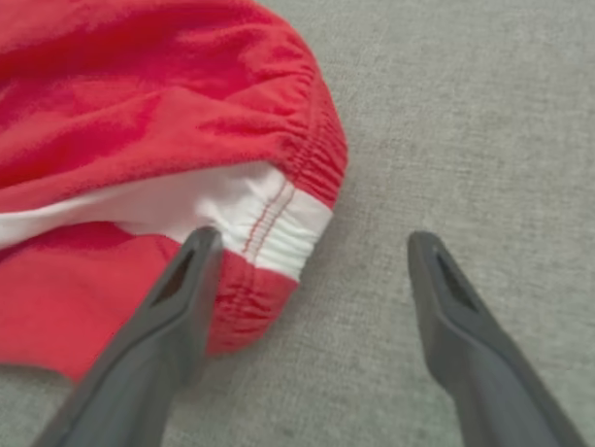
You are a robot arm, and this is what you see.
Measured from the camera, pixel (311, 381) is 11.4 centimeters away.
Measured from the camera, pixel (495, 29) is 19.5 centimeters away.
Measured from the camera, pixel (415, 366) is 11.1 centimeters away.
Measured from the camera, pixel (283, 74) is 12.4 centimeters away.
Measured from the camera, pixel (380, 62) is 19.1 centimeters away.
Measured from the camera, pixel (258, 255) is 10.6 centimeters away.
